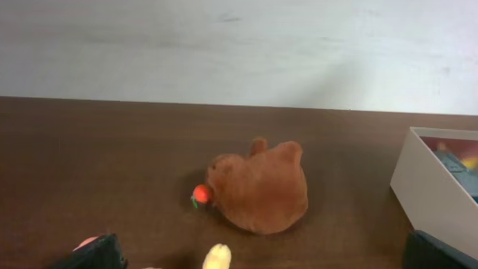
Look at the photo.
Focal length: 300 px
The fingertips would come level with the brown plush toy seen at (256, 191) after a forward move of 17.5 centimetres.
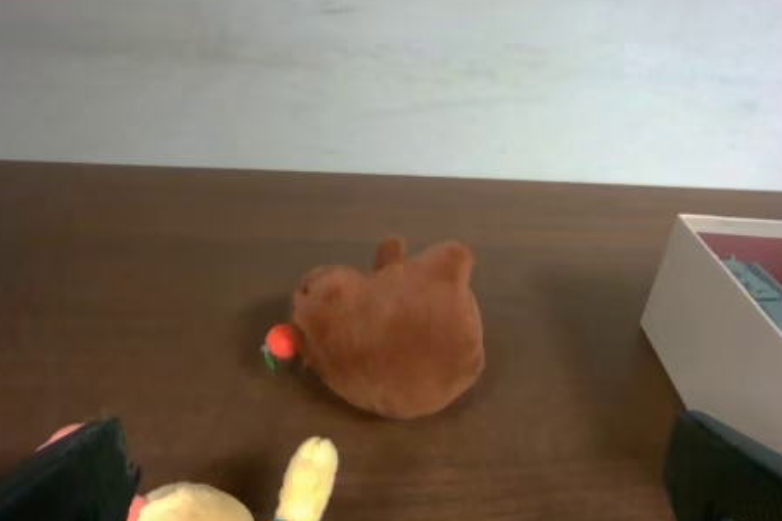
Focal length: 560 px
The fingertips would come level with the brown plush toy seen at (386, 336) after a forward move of 17.5 centimetres.
